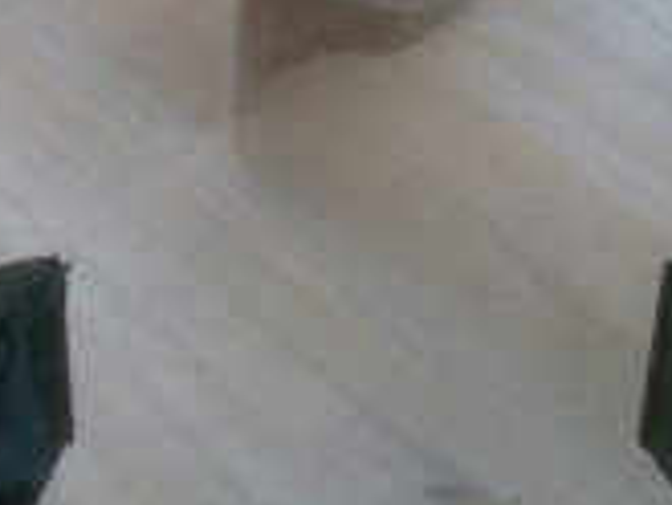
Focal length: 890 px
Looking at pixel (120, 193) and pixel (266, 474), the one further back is pixel (120, 193).
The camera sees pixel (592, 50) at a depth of 7.2 in.
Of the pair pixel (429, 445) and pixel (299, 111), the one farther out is pixel (299, 111).
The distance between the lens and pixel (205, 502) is 4.8 in.
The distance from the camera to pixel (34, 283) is 3.4 in.
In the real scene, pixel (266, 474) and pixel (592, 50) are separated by 4.4 in, point to point.
